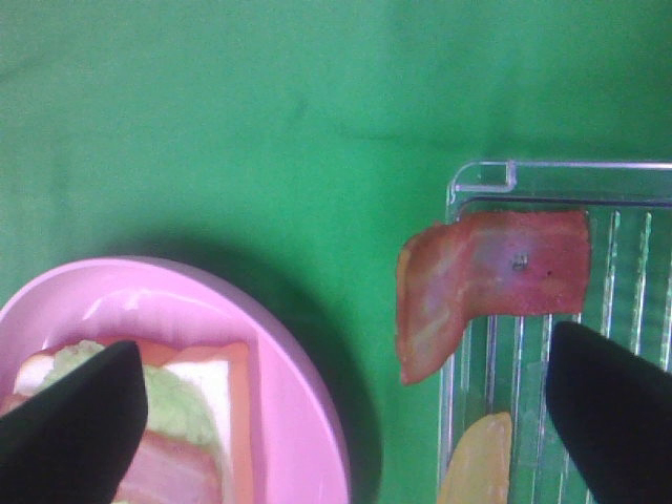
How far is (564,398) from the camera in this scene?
4.44 inches

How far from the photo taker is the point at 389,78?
23.5cm

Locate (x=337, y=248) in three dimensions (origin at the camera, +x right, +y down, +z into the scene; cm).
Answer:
(0.1, 0.7, 25.2)

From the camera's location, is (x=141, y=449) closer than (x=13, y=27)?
Yes

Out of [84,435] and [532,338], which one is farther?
[532,338]

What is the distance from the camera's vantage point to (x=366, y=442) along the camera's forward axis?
0.852 feet

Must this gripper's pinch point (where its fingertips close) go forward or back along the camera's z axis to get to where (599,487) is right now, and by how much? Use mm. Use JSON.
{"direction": "back", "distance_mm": 19}

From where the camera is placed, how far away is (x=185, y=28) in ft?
0.86

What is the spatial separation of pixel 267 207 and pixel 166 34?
101mm

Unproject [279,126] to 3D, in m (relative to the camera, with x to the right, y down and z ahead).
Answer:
(-0.027, -0.052, 0.254)

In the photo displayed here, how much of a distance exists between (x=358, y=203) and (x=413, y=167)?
0.099 feet

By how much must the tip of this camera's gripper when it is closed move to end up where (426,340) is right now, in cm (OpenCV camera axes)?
(2.6, 0.0, 3.3)

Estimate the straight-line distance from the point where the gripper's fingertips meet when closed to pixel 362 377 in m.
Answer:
0.14

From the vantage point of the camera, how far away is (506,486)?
0.24 m

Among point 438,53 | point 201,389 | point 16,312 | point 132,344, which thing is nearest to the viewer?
point 132,344

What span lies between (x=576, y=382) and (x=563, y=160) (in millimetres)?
137

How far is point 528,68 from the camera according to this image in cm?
21.9

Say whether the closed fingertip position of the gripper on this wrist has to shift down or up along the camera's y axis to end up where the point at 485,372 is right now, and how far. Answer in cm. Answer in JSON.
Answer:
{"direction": "down", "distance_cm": 3.2}

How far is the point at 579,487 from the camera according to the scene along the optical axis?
0.23m

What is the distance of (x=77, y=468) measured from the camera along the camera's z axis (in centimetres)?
9.3

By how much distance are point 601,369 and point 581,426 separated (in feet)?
0.05

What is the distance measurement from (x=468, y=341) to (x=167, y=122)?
0.604ft

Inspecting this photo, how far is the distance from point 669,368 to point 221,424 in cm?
19.7

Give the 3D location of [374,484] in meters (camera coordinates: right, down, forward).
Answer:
(0.019, 0.124, 0.262)

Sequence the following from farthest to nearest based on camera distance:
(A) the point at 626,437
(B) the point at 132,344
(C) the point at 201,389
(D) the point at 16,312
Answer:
(D) the point at 16,312
(C) the point at 201,389
(B) the point at 132,344
(A) the point at 626,437

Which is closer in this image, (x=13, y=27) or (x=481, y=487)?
(x=481, y=487)

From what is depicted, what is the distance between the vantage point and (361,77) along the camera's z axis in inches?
9.41
